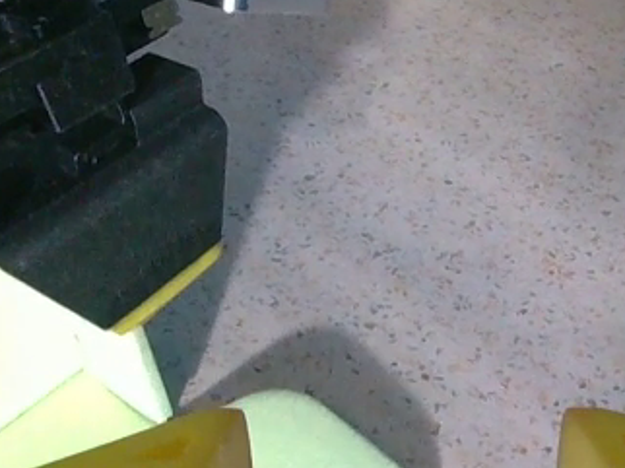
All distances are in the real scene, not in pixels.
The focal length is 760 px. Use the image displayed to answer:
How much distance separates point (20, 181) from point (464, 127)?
25.4 cm

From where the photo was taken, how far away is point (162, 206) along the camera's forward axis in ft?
0.588

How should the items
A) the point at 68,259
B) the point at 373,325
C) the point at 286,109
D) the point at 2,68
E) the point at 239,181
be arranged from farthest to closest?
the point at 286,109 > the point at 239,181 > the point at 373,325 > the point at 68,259 > the point at 2,68

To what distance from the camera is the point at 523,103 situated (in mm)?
387

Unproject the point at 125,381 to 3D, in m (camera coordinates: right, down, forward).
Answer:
(-0.058, 0.046, 0.250)

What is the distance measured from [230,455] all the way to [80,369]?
7.67 inches

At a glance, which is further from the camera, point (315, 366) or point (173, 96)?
point (315, 366)

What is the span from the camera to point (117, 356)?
241 mm

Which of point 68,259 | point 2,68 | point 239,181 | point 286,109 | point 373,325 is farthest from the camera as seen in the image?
point 286,109

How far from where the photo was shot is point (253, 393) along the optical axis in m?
0.266

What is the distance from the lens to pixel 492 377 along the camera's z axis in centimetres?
27.0

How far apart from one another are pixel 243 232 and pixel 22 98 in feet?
0.589

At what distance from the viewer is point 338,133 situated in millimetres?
368

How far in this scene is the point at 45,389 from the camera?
0.855ft

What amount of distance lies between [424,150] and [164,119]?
20.2cm

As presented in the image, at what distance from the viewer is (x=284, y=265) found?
1.007 feet

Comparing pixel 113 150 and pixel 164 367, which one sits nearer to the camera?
pixel 113 150

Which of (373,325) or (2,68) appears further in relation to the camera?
(373,325)

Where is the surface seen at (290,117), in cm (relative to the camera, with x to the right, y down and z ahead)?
(-1.1, -5.8, 37.6)

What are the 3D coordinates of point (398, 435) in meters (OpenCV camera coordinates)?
(0.029, 0.066, 0.254)

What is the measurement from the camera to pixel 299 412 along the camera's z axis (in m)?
0.257

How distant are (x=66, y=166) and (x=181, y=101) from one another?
30 mm
